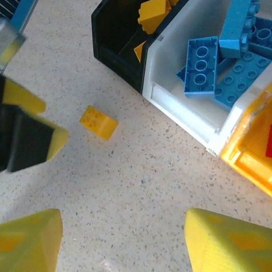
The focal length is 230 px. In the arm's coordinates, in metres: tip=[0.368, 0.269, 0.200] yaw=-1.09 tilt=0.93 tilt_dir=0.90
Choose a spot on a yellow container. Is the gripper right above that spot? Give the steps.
Yellow container: pixel (257, 163)
Going straight down, the gripper lands at: (204, 219)
Gap right in the image ~ 0.059 m
Gap up in the image ~ 0.045 m
Image right, in the arm's axes = (cos(yaw), sin(yaw)) = (cos(-1.09), sin(-1.09)) = (0.462, -0.887)
Image up, in the arm's axes = (-sin(yaw), cos(yaw)) = (0.887, 0.462)
Move = gap right * image right + gap up * image up = 0.059 * (0.462, -0.887) + 0.045 * (0.887, 0.462) = (0.067, -0.032) m
Target = tip + move = (0.368, 0.269) + (0.067, -0.032) = (0.435, 0.237) m
Distance to move = sqrt(0.067**2 + (-0.032)**2) = 0.074 m
Lined up (within 0.02 m)? 0.074 >= 0.02, so no
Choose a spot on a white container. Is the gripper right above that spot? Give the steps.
White container: pixel (181, 108)
Going straight down, the gripper lands at: (204, 219)
Gap right in the image ~ 0.001 m
Gap up in the image ~ 0.112 m
Image right, in the arm's axes = (cos(yaw), sin(yaw)) = (cos(-1.09), sin(-1.09)) = (0.462, -0.887)
Image up, in the arm's axes = (-sin(yaw), cos(yaw)) = (0.887, 0.462)
Move = gap right * image right + gap up * image up = 0.001 * (0.462, -0.887) + 0.112 * (0.887, 0.462) = (0.100, 0.051) m
Target = tip + move = (0.368, 0.269) + (0.100, 0.051) = (0.468, 0.320) m
Distance to move = sqrt(0.100**2 + 0.051**2) = 0.112 m
Lined up (within 0.02 m)? 0.112 >= 0.02, so no
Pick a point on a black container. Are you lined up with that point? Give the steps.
Black container: pixel (118, 42)
Going straight down, the gripper lands at: (204, 219)
Gap right in the image ~ -0.088 m
Gap up in the image ~ 0.264 m
Image right, in the arm's axes = (cos(yaw), sin(yaw)) = (cos(-1.09), sin(-1.09)) = (0.462, -0.887)
Image up, in the arm's axes = (-sin(yaw), cos(yaw)) = (0.887, 0.462)
Move = gap right * image right + gap up * image up = -0.088 * (0.462, -0.887) + 0.264 * (0.887, 0.462) = (0.194, 0.200) m
Target = tip + move = (0.368, 0.269) + (0.194, 0.200) = (0.562, 0.469) m
Distance to move = sqrt(0.194**2 + 0.200**2) = 0.279 m
Lined up (within 0.02 m)? 0.279 >= 0.02, so no
